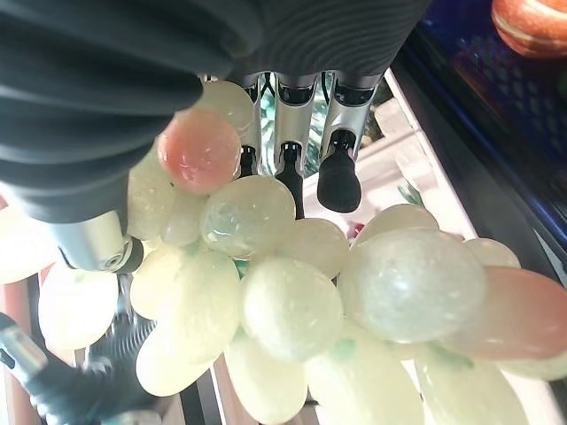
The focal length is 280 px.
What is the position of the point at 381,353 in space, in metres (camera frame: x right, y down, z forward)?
(0.037, 0.043, 0.094)

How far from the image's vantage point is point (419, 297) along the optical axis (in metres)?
0.079

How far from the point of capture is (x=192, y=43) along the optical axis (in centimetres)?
5.1

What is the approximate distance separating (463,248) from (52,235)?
10.7 cm

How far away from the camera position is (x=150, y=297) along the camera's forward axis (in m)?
0.108

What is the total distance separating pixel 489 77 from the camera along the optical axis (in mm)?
324

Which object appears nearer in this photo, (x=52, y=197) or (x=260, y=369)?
(x=52, y=197)

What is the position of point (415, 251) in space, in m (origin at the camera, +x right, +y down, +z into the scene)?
(0.038, 0.007, 0.074)

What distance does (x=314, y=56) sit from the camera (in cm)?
8.3

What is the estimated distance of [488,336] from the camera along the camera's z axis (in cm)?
7.4

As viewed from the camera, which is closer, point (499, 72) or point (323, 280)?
point (323, 280)

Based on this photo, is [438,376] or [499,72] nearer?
[438,376]

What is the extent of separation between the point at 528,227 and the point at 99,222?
1.148 feet

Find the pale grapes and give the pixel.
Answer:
(293,292)

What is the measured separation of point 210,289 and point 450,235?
0.227ft

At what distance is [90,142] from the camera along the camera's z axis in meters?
0.049

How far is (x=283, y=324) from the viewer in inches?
3.01
